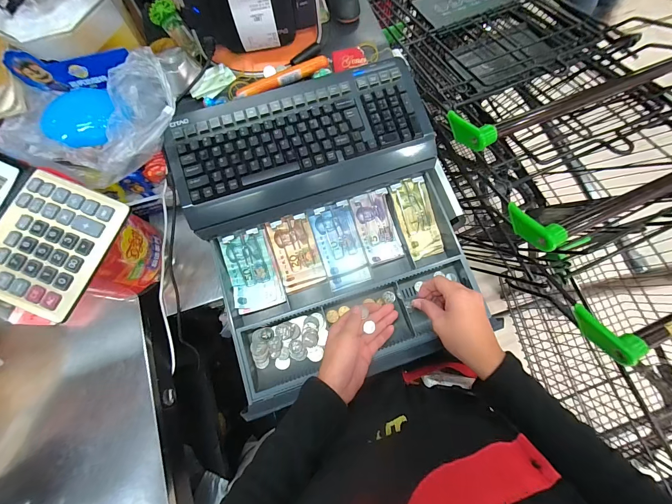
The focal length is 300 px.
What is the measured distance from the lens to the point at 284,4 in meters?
0.442

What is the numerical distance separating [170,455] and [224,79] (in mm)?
620

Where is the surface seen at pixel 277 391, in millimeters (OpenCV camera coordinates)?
(-83, 199, 430)

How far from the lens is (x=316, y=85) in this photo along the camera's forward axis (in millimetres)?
478

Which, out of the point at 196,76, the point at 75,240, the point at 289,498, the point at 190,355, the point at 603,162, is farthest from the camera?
the point at 603,162

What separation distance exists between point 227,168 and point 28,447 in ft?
2.464

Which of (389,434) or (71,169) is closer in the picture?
(389,434)

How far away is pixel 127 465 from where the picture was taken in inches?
19.54

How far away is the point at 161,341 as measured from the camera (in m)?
0.551

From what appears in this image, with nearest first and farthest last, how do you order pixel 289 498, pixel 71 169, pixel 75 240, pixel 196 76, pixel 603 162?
pixel 289 498 < pixel 75 240 < pixel 71 169 < pixel 196 76 < pixel 603 162

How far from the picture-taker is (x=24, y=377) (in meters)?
0.565

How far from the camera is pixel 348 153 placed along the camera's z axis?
46.1 centimetres

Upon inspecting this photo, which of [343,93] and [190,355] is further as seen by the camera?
[190,355]

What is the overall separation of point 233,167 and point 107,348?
0.384 m

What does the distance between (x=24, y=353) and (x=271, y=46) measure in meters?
0.718

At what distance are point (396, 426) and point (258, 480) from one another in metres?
0.156

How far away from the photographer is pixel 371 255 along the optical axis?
508 millimetres

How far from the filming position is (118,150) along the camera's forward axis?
0.396 m

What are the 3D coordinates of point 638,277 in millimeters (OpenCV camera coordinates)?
(861, 73, 858)

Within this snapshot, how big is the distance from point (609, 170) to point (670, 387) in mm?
654

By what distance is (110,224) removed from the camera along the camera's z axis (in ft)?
1.143

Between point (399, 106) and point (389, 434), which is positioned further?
point (399, 106)

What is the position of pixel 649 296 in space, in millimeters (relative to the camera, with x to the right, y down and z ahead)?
(871, 123, 839)
